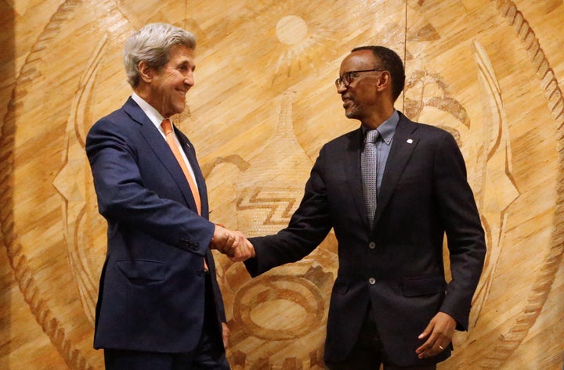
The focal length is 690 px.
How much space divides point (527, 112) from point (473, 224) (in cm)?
104

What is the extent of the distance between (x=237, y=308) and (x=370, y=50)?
4.65ft

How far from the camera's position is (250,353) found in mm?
3395

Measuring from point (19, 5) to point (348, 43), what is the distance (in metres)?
1.65

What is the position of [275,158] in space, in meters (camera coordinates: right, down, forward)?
(-0.03, -0.13, 3.42)

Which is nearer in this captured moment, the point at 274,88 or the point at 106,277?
the point at 106,277

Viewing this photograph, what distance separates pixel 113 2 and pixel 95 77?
1.27 feet

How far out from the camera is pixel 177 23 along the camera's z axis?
3.46m

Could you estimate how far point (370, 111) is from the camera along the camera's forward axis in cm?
282

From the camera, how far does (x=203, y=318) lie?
8.08 feet

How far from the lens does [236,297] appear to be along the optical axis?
3420mm

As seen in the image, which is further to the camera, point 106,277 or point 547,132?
point 547,132

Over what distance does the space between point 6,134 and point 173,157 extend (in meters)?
1.33

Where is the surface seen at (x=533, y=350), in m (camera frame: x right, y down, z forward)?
(1.21, 0.80, 3.33)

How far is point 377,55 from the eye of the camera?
2859 mm

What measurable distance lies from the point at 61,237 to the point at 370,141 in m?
1.65

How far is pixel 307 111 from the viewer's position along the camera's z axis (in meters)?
3.41

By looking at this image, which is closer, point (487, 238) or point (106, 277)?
point (106, 277)

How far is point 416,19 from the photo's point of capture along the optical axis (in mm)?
3402

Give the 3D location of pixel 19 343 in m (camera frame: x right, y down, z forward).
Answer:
(-1.30, 0.79, 3.43)

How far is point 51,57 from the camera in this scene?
136 inches
